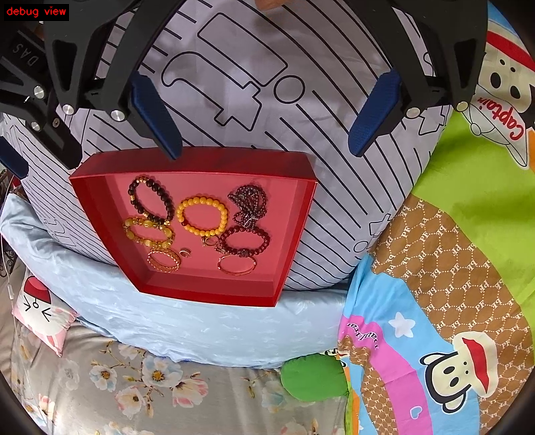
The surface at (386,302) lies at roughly 324 mm from the camera.
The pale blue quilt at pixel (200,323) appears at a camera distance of 419 mm.
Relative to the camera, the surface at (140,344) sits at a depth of 705 mm.
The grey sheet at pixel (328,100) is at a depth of 151 mm.
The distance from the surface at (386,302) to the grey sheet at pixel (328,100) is 361 mm.
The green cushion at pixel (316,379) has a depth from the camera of 668 mm.
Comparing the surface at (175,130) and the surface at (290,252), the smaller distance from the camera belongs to the surface at (175,130).
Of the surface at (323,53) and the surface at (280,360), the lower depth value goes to the surface at (323,53).
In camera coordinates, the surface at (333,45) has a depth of 116 mm.
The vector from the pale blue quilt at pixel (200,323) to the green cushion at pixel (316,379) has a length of 632 mm.
